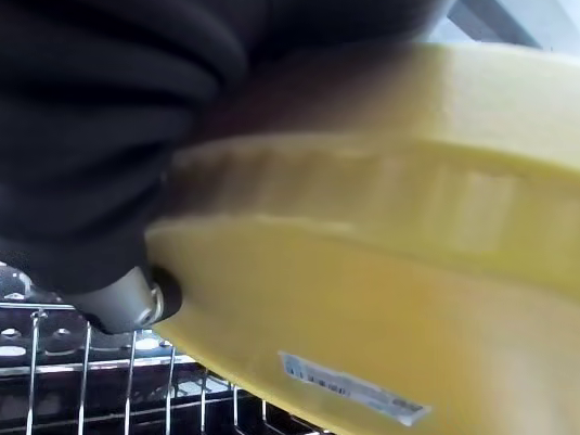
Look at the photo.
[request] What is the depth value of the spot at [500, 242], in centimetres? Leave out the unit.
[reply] 7
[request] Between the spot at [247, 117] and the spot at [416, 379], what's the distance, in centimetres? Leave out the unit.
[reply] 10
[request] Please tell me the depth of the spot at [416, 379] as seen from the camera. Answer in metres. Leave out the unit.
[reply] 0.11
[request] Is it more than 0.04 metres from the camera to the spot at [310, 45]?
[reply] Yep
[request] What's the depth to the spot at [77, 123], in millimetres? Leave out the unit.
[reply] 51
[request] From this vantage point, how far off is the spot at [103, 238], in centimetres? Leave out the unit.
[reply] 7
